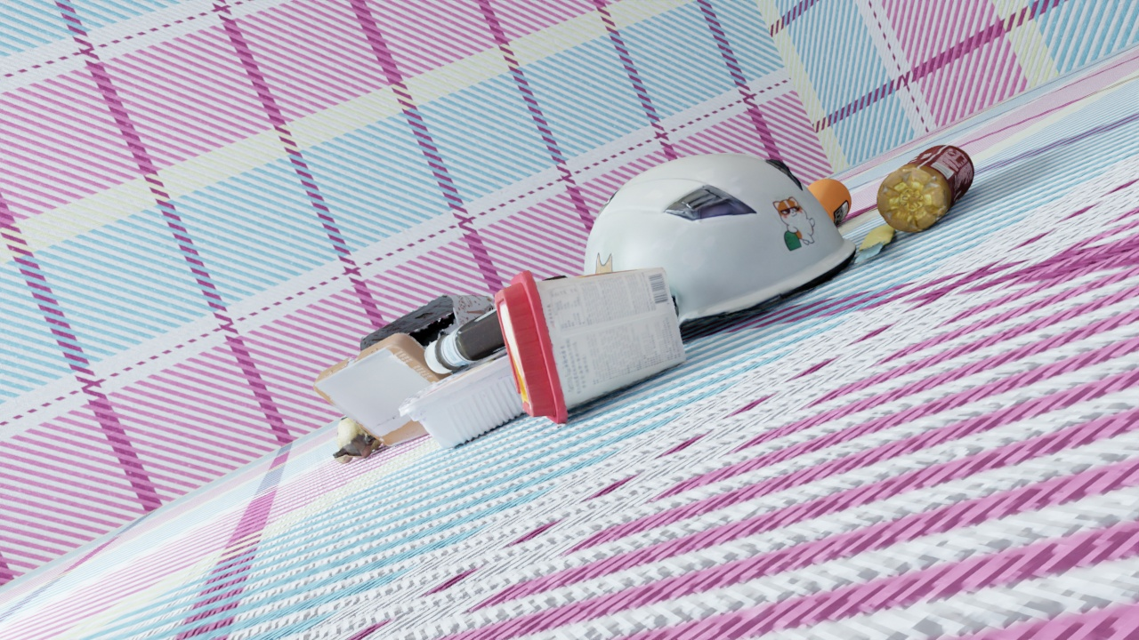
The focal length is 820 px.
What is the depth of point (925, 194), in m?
0.726
